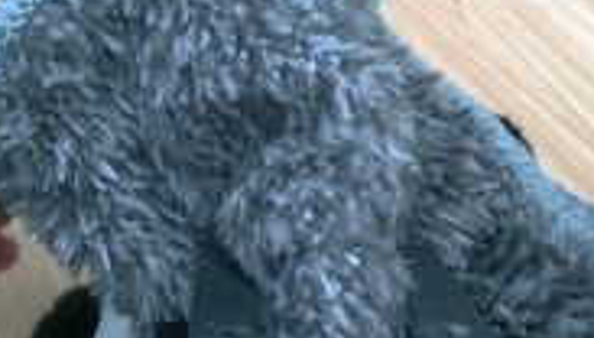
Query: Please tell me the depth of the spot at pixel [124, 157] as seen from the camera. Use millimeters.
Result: 96 mm.
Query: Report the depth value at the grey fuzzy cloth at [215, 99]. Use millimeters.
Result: 94 mm.
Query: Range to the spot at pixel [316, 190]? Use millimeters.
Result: 87 mm.
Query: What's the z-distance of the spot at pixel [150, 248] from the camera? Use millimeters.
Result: 94 mm.
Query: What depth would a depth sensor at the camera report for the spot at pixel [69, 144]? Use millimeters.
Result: 95 mm.
